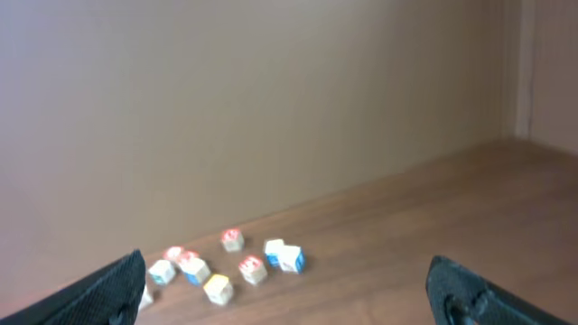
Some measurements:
In the tool frame, what's the up-or-down component of the offset to the small pale wooden cube located at (218, 288) from the tool axis? A rough figure will do.
Answer: Approximately 0.30 m down.
Which way should I jog the tool to line it up with the small pale wooden cube located at (218, 288), left or right?
Answer: Confirmed: left.
How far to go forward till I'm level with the small pale wooden cube located at (218, 288)? A rough figure will do.
Answer: Roughly 0.26 m.
